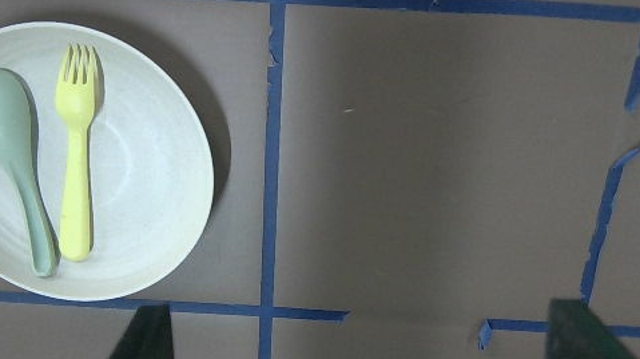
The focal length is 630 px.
Suppose the picture is rotated 270 degrees counterclockwise. Is the plate seen at (147, 183) then in the top or bottom half? Answer: top
To measure how far the fork seen at (78, 170) is from the gripper, holding the tape's zero end at the gripper, which way would the tape run as seen from the camera, left or right? Answer: left
